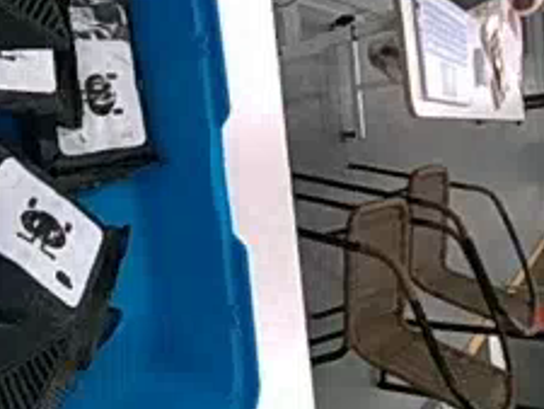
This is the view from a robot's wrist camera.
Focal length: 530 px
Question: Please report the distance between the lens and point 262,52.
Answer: 20.2 in

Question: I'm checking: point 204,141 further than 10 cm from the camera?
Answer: yes

